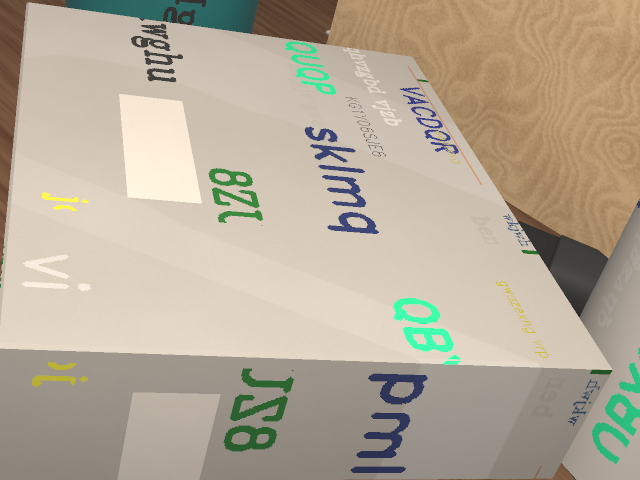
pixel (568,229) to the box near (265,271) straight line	6.5 inches
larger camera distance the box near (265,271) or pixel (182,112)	pixel (182,112)
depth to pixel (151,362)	7.7 inches
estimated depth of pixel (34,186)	9.1 inches
